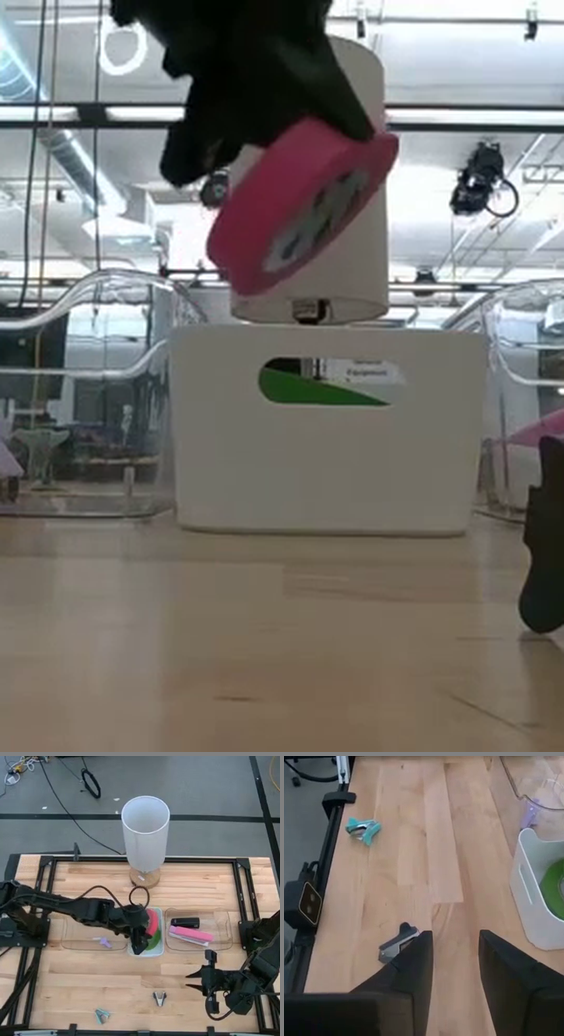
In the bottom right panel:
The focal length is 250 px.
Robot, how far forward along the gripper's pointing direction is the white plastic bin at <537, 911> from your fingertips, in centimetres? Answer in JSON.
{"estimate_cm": 16}

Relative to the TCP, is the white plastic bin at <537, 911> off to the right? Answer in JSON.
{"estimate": true}

